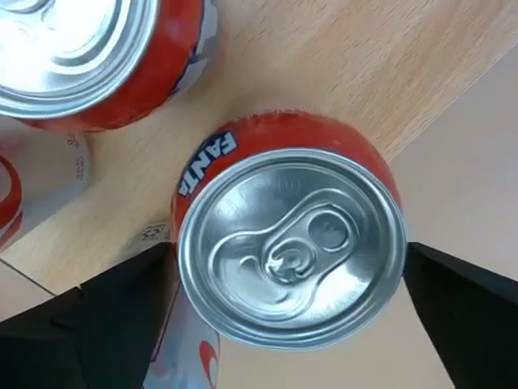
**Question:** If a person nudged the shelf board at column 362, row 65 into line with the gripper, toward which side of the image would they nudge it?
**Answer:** Left.

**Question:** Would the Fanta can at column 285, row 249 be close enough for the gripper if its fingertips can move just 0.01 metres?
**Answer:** No.

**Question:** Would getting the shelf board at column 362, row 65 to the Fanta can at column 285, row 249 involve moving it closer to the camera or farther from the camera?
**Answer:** Closer.

